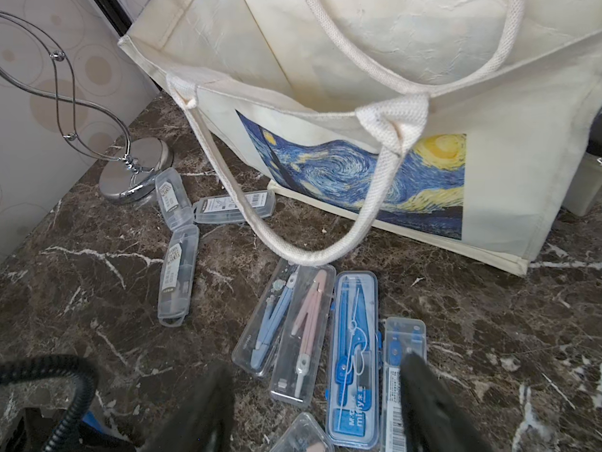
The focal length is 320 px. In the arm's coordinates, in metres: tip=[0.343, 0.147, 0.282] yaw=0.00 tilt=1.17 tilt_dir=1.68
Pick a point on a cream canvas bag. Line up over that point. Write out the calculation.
Cream canvas bag: at (529, 202)
Spot straight below the gripper: (387, 444)
Gap right in the image ≈ 0.137 m
Gap up in the image ≈ 0.132 m
Image right, in the arm's axes = (cos(yaw), sin(yaw)) = (cos(0.00), sin(0.00)) = (1.000, 0.000)
Image up, in the arm's axes = (-sin(yaw), cos(yaw)) = (0.000, 1.000)
Move = gap right × image right + gap up × image up = 0.137 × (1.000, 0.000) + 0.132 × (0.000, 1.000) = (0.137, 0.132) m
New position = tip + move = (0.343, 0.147) + (0.137, 0.132) = (0.480, 0.279) m
Distance to move = √(0.137² + 0.132²) = 0.190 m
Lined up before the move (within 0.02 m)? 0.190 ≥ 0.02, so no
